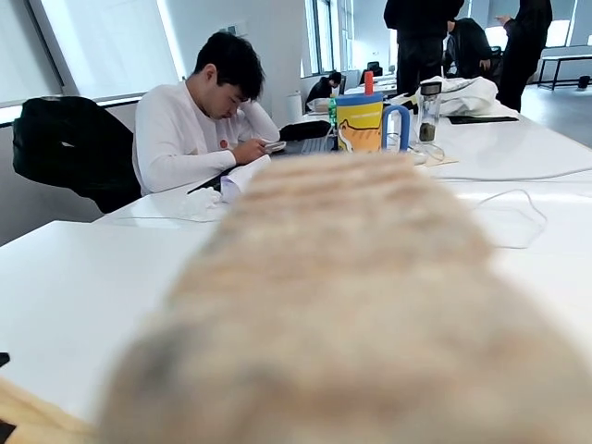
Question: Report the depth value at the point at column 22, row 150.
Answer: 100 cm

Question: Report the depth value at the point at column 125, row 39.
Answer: 194 cm

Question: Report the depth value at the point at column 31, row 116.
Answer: 101 cm

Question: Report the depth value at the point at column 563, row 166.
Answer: 59 cm

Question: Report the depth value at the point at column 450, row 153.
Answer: 75 cm

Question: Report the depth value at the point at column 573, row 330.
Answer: 26 cm

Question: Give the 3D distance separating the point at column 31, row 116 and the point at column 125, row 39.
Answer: 132 cm

